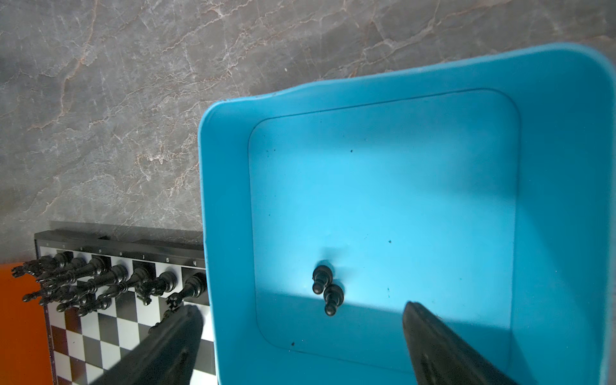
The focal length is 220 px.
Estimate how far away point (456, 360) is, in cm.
6.4
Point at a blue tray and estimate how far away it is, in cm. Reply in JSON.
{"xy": [433, 178], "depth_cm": 14.3}
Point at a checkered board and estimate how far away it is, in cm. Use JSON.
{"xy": [90, 341], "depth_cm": 25.1}
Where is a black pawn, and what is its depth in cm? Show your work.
Pixel: (321, 274)
Opposite edges: (322, 292), (323, 265)
Apparent size = √((323 - 322)² + (292 - 265)²) = 27 px
Actual size ≈ 1.9 cm
Depth = focal length · actual size / apparent size = 220 · 1.9 / 27 = 15.5 cm
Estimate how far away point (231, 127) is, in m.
0.15
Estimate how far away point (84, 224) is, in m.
0.26
